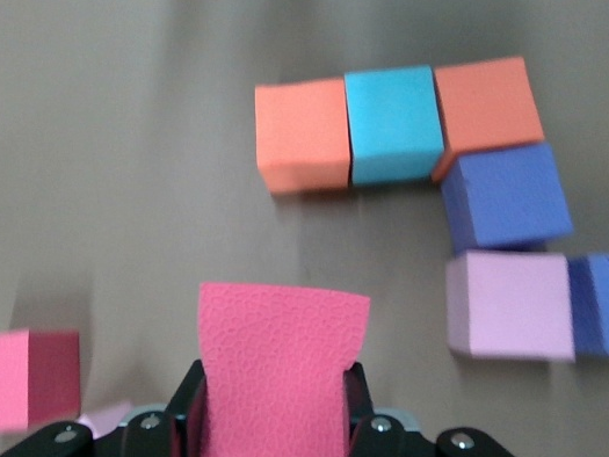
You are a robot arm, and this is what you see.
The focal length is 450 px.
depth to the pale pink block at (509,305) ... 26.6 centimeters
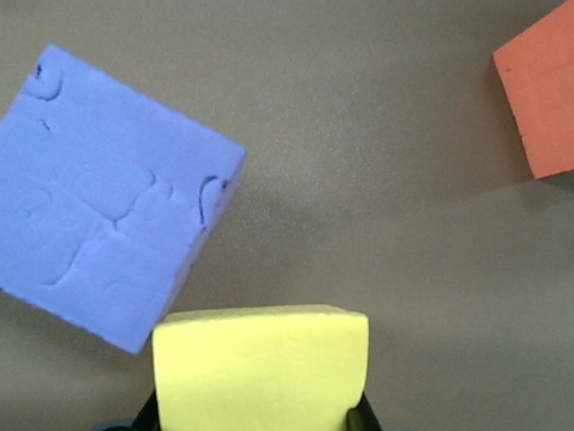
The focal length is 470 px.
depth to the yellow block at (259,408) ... 11.9 centimeters
